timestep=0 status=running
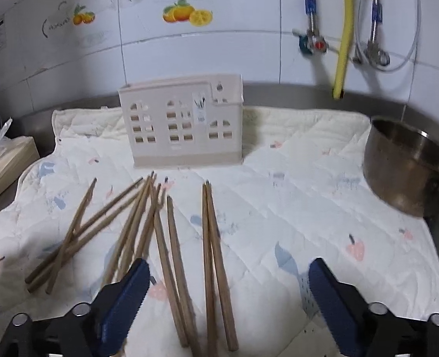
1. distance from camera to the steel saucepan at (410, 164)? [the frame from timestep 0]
231 mm.
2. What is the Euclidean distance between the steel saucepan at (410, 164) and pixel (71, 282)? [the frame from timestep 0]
429 mm.
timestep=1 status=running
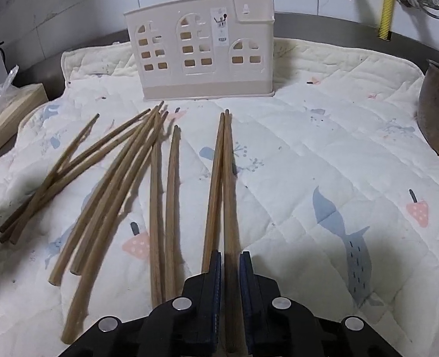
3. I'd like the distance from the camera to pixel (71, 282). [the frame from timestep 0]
207 mm.
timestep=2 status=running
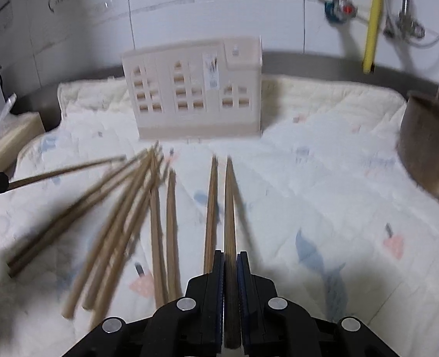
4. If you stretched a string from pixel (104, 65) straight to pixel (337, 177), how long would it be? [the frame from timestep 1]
468 mm.
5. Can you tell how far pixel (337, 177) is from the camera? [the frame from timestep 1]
179 mm.
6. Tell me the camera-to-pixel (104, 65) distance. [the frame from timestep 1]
410 mm.
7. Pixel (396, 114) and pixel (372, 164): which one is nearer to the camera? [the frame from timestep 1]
Pixel (372, 164).
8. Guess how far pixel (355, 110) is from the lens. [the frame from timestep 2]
366 mm.
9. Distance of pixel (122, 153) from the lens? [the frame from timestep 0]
463 mm.
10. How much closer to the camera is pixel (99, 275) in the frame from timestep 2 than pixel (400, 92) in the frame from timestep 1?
140 mm.
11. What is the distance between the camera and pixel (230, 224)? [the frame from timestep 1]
151 mm.
